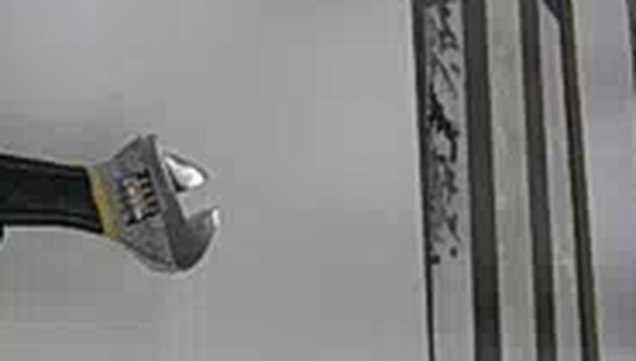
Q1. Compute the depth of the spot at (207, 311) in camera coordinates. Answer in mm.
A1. 340 mm.

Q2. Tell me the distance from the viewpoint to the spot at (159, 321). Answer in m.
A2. 0.311 m.

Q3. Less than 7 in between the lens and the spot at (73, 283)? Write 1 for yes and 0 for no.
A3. 0

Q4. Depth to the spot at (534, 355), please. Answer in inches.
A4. 140.2 in.

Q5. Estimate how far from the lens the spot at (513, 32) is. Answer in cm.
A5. 382.9 cm.

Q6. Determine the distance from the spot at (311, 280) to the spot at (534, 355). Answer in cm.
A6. 337.5 cm.

